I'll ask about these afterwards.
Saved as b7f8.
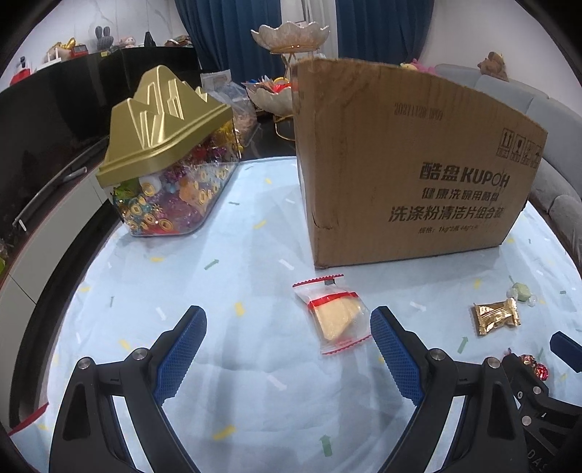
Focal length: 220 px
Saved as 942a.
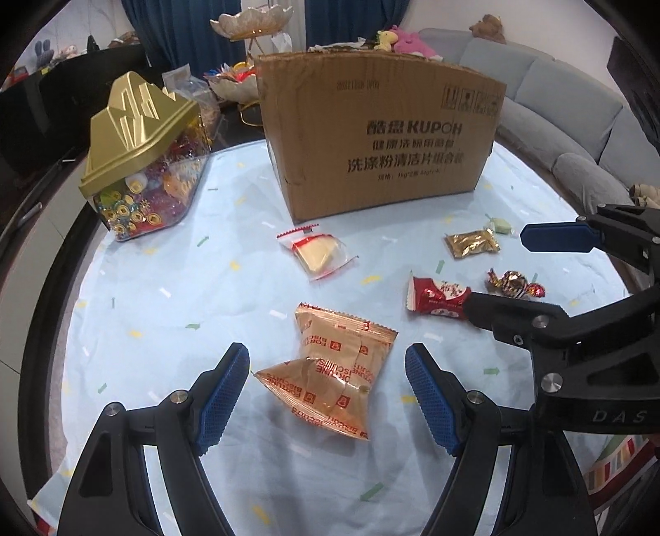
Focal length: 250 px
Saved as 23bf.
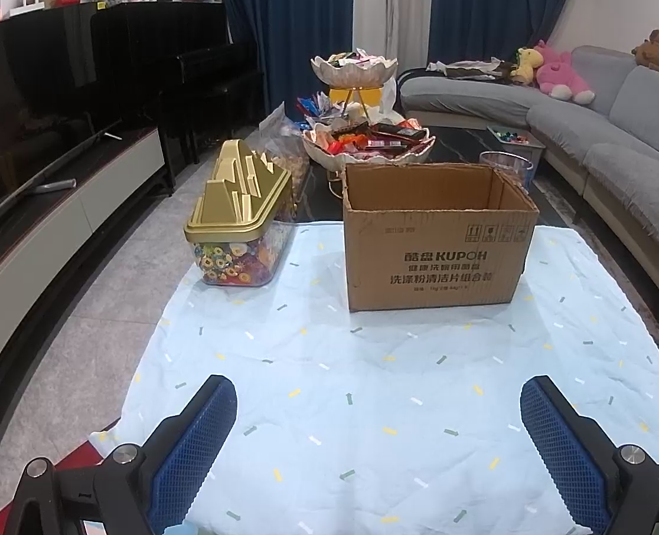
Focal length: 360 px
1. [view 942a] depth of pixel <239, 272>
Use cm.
20.5
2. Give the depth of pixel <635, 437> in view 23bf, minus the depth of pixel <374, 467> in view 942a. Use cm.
15.1
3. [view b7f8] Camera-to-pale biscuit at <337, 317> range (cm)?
14.2
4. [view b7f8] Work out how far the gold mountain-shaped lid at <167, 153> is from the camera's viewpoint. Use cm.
16.6
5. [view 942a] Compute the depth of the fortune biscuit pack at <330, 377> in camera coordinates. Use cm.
11.6
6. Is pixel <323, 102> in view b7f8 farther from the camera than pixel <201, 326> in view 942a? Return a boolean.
false
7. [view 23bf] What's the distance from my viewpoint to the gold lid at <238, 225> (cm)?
48.1
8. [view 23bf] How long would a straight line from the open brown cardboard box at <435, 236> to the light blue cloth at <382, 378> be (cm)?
17.3
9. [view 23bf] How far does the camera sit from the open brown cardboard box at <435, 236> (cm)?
40.3
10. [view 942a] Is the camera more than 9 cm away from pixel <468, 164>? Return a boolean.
true
